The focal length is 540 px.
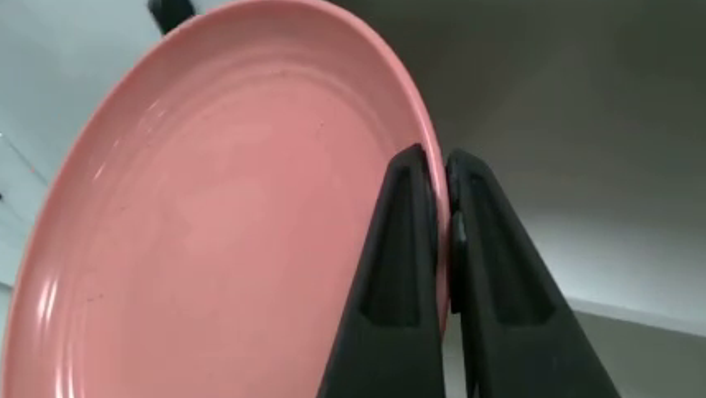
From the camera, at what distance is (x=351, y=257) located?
0.14m

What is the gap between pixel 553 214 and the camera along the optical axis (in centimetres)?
43.9

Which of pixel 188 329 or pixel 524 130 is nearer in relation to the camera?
pixel 188 329

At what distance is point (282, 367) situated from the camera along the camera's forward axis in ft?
0.47

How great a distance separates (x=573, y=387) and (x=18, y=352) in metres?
0.18

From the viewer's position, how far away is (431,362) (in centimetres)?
7.3

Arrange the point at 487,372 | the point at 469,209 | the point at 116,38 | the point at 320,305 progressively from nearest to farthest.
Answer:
the point at 487,372 < the point at 469,209 < the point at 320,305 < the point at 116,38

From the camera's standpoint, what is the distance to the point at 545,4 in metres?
0.65

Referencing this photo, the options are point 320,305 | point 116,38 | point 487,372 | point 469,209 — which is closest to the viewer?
point 487,372

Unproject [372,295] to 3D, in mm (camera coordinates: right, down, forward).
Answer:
(3, 15, 85)

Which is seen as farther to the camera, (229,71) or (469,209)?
(229,71)

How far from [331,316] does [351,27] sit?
74 millimetres

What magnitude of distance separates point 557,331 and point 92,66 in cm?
43.8

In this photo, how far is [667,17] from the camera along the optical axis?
57.5cm

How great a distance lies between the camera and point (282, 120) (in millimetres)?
160

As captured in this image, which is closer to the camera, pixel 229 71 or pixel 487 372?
pixel 487 372

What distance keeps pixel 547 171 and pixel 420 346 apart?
1.431ft

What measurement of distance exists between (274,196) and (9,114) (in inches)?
22.14

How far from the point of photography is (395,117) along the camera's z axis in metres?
0.13

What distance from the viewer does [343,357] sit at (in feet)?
0.24

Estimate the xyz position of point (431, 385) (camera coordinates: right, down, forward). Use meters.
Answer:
(0.010, 0.025, 0.071)

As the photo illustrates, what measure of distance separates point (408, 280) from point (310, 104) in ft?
0.27

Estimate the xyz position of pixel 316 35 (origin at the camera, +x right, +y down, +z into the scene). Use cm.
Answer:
(-1.0, -4.6, 14.8)
